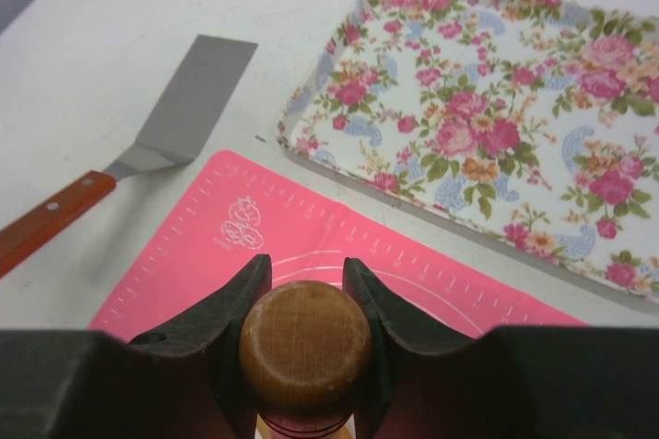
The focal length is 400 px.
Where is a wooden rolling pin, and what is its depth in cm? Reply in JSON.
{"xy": [305, 340], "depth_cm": 7.5}
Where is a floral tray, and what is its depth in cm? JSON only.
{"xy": [510, 109], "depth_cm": 30.0}
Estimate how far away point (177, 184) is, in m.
0.339
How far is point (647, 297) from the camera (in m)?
0.225
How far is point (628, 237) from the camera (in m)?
0.251
